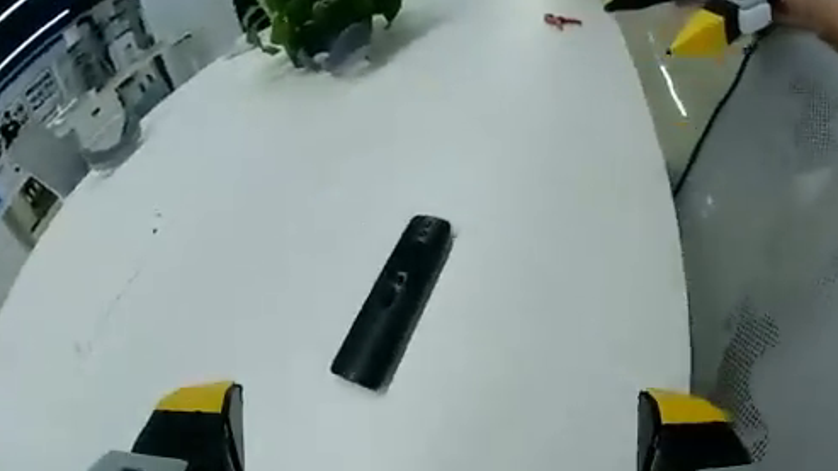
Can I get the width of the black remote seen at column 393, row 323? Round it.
4 cm
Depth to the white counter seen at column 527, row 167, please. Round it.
36 cm
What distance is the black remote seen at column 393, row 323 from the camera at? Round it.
25 cm
